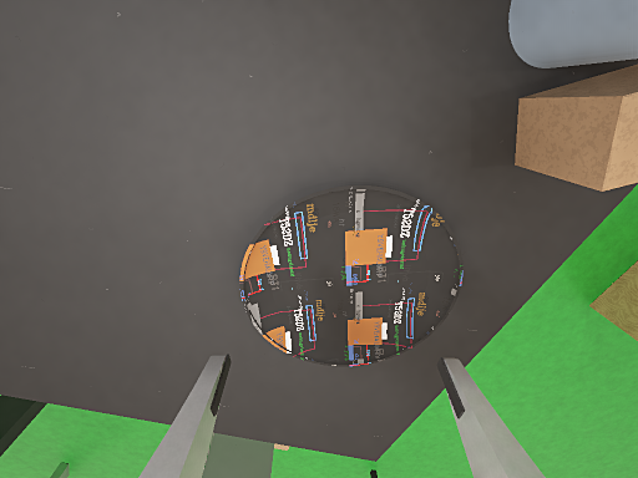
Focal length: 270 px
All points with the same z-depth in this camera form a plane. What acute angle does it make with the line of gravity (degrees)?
About 63°.
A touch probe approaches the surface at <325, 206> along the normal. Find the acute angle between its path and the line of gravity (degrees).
About 22°.
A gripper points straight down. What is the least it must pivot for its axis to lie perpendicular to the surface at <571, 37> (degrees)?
About 88°.
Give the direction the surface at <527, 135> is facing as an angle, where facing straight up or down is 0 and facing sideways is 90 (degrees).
About 90°.
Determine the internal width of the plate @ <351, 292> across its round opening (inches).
About 8.7 inches.
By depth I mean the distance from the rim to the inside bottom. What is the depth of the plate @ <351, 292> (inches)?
About 0.5 inches.
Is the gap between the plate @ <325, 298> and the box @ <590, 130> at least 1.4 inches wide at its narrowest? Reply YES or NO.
YES.
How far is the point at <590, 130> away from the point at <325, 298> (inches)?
About 9.6 inches.
